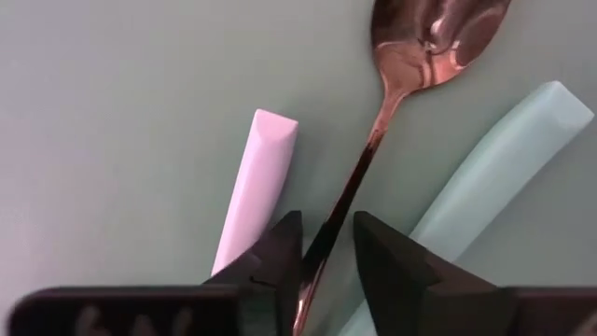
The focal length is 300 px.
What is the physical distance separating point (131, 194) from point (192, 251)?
0.098 feet

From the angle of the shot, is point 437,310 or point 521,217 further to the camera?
point 521,217

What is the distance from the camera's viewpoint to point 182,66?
0.100 m

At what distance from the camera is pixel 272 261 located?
0.222ft

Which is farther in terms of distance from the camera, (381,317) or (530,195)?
(530,195)

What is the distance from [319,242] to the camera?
0.107m

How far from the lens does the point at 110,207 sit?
0.107 m

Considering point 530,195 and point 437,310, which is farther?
point 530,195

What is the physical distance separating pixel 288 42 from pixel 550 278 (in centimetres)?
13.4

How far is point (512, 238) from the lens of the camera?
0.379ft

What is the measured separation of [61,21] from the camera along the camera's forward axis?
9.6 cm

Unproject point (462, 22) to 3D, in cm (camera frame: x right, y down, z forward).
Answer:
(5.0, -4.6, 9.2)

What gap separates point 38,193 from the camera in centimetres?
10.5

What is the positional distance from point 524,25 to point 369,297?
0.340 ft

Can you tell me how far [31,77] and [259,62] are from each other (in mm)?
75

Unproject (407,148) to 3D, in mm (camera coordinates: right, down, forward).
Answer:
(38, -8, 107)

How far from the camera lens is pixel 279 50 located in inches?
3.93

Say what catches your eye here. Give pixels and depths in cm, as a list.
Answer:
- turquoise handle [493, 160]: 10.1 cm
- dark spoon [374, 148]: 10.2 cm
- white handle [252, 177]: 9.2 cm
